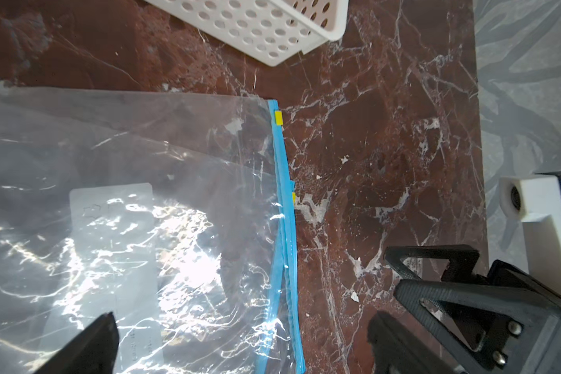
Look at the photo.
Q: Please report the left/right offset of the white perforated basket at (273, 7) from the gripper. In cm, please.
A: right by 2.2 cm
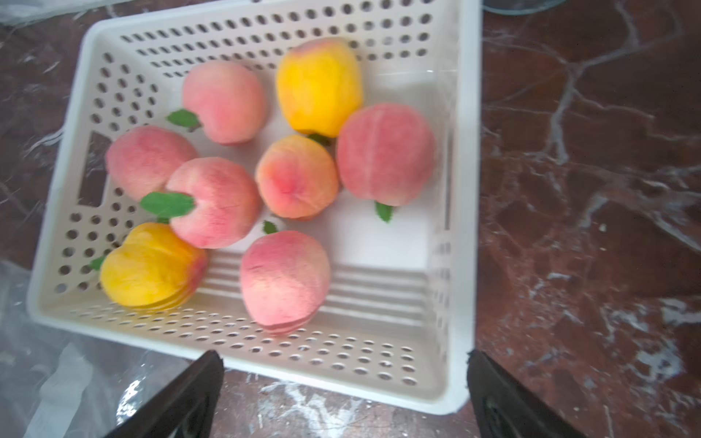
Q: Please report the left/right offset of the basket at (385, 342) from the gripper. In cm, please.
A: right by 3.5 cm
